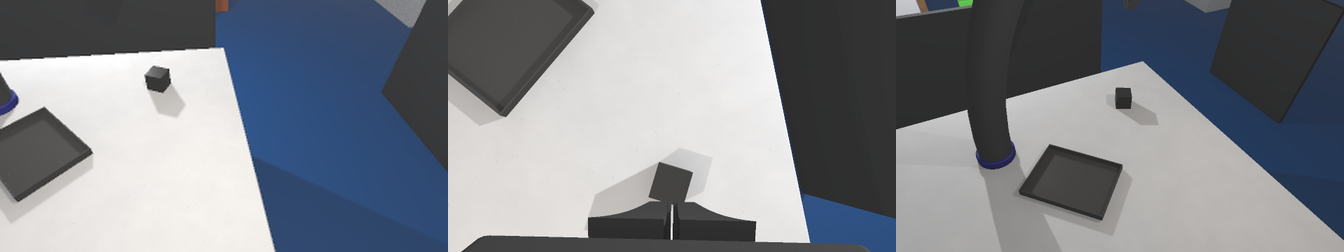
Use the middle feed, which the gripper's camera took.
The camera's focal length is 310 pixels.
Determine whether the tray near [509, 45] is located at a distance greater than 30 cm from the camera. Yes.
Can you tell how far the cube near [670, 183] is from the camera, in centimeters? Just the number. 38
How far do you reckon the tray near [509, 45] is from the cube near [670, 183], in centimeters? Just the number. 30
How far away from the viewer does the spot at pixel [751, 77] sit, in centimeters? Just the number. 44
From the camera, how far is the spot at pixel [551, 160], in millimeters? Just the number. 427
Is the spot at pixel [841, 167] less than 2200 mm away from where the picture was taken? Yes.
